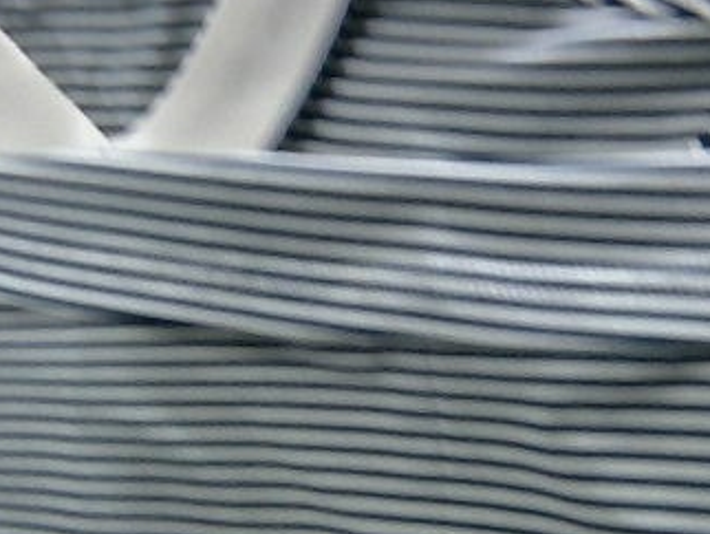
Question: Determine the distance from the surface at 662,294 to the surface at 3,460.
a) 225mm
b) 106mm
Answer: a)

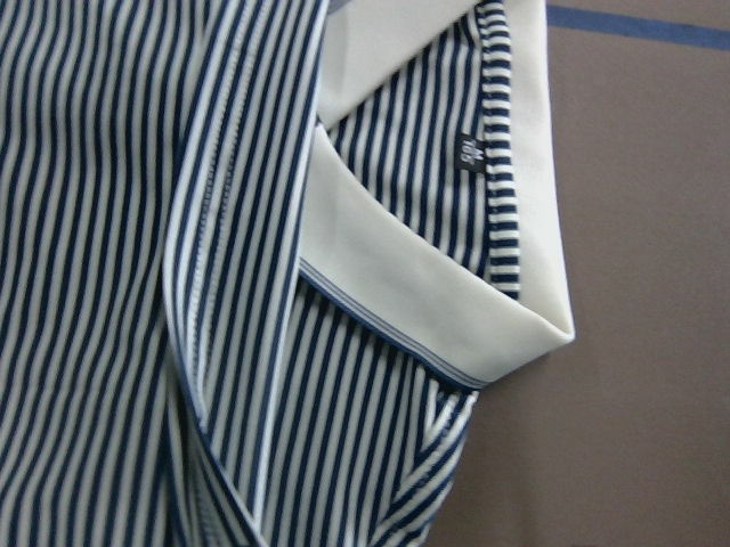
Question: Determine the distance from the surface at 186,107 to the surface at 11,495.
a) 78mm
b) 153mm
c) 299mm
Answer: b)

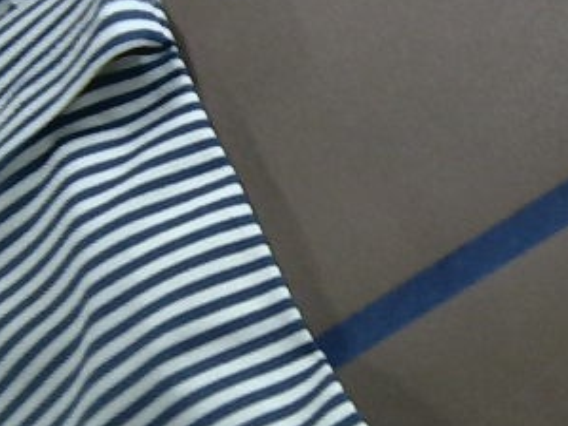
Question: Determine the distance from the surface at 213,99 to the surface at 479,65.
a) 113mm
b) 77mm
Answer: b)

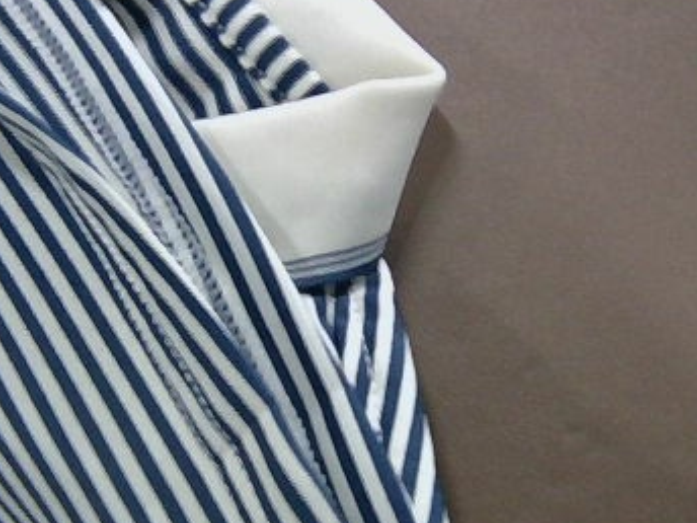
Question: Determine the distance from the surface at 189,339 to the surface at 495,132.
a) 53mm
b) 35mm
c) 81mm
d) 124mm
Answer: c)

